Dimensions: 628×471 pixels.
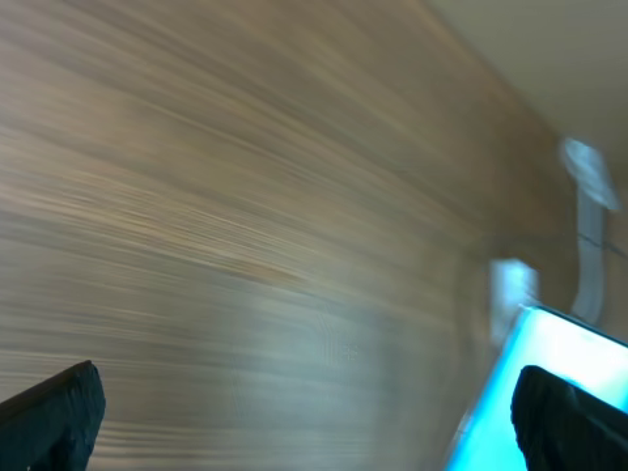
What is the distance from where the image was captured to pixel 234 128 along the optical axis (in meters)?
0.360

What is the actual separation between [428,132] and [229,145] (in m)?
0.277

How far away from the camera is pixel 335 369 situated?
416mm

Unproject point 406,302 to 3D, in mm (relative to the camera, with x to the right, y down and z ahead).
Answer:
(105, 77, 485)

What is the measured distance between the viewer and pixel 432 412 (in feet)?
1.662

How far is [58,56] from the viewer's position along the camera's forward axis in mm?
281

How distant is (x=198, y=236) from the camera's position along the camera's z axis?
33.6 centimetres

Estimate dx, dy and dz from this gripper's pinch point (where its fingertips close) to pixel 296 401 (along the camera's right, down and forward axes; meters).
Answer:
(-0.015, 0.117, 0.291)

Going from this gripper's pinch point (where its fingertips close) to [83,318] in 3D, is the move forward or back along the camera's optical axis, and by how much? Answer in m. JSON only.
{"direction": "forward", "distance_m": 0.188}

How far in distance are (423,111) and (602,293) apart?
630 mm

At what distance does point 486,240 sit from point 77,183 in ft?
1.671

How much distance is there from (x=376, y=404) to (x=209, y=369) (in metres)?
0.200

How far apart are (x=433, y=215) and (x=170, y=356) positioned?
348mm

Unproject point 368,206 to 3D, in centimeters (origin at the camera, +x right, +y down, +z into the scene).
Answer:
(5.8, -3.1, 45.4)

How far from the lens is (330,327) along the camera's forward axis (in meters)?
0.414

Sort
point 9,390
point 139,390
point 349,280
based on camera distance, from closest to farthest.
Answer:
1. point 9,390
2. point 139,390
3. point 349,280

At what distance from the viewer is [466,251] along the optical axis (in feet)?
1.852

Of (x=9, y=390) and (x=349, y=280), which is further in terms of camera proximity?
(x=349, y=280)

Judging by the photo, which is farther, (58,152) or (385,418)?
(385,418)

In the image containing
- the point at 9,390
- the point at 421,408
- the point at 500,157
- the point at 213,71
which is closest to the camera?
the point at 9,390

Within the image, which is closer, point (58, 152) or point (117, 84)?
point (58, 152)

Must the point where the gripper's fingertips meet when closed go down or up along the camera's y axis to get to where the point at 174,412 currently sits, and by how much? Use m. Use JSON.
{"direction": "down", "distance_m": 0.100}

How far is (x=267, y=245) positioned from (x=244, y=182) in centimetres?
5.8

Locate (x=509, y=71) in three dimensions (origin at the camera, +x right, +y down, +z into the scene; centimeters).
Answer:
(29.1, -24.5, 62.8)

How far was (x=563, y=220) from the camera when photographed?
0.759 metres

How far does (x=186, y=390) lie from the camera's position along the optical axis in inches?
12.75

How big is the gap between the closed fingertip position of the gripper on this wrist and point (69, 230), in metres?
0.249
